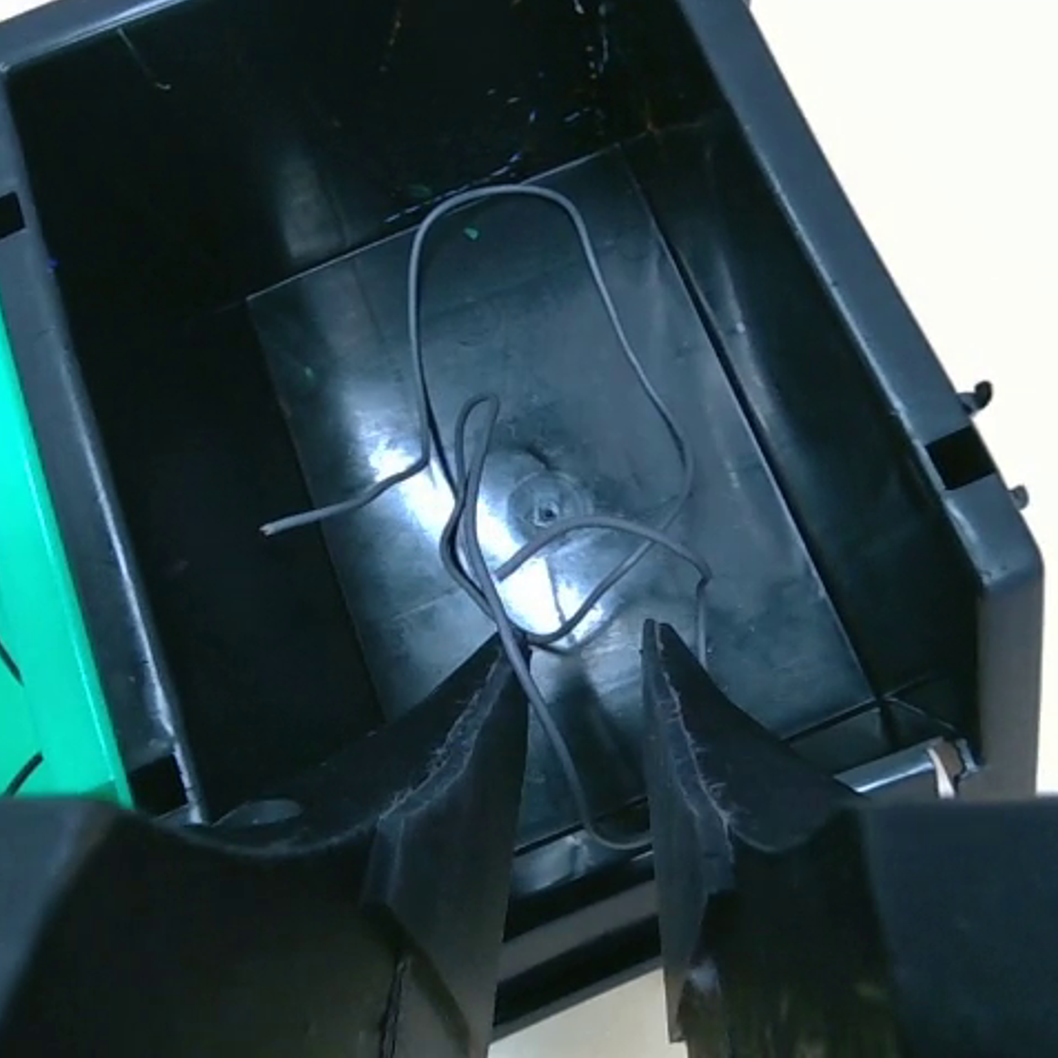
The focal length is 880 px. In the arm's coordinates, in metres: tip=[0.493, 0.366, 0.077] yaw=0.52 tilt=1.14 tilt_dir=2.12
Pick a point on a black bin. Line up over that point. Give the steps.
Black bin: pixel (207, 171)
Where the gripper would land: (604, 669)
Offset right in the image: about -0.073 m
Offset up in the image: about 0.094 m
Image right, in the arm's axes = (cos(yaw), sin(yaw)) = (cos(0.52), sin(0.52)) = (0.868, 0.497)
Image up, in the arm's axes = (-sin(yaw), cos(yaw)) = (-0.497, 0.868)
Move = offset right * image right + offset up * image up = -0.073 * (0.868, 0.497) + 0.094 * (-0.497, 0.868) = (-0.110, 0.045) m
New position = tip + move = (0.493, 0.366) + (-0.110, 0.045) = (0.383, 0.411) m
Distance to move = sqrt((-0.110)^2 + 0.045^2) = 0.119 m
Already lined up (within 0.02 m)? 0.119 >= 0.02, so no
